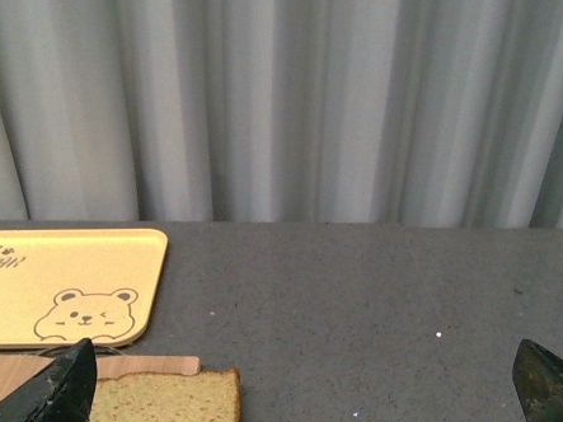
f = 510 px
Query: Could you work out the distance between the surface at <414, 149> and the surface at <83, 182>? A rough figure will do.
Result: 47 centimetres
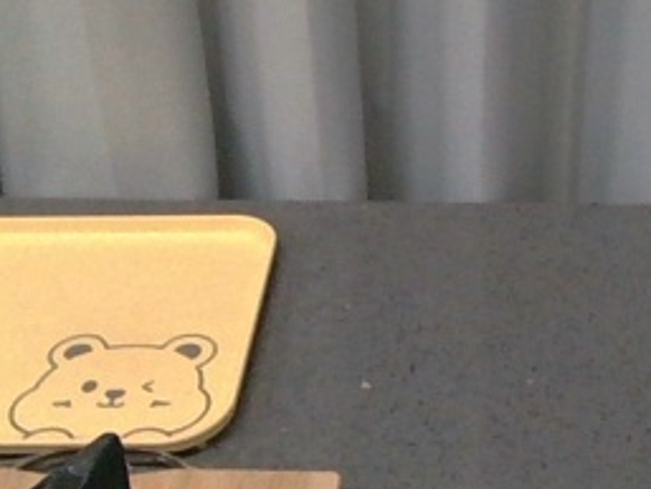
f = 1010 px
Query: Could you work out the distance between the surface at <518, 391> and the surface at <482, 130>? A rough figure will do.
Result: 24 centimetres
